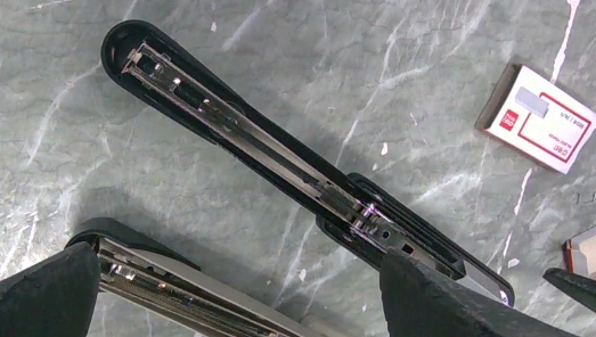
What's the depth to the point at (524, 263)? The depth is 13.0 in.
Let me check the distance from the point at (125, 33) to the point at (531, 96). Best guess: 8.4 in.
what is distance between the point at (524, 263) and the point at (41, 274) ~12.0 in
